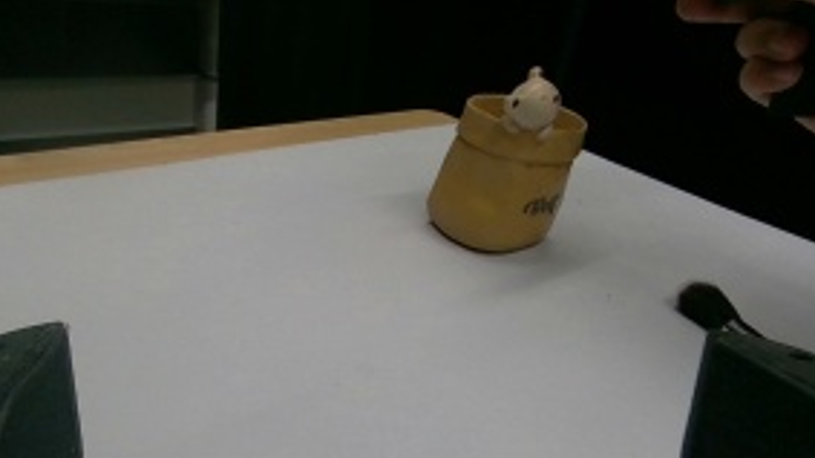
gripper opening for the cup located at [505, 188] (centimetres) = 7.2
